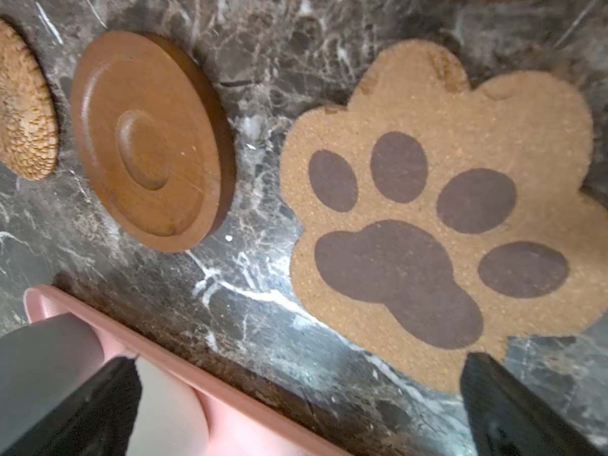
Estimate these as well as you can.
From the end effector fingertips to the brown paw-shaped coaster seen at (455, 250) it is 7cm.
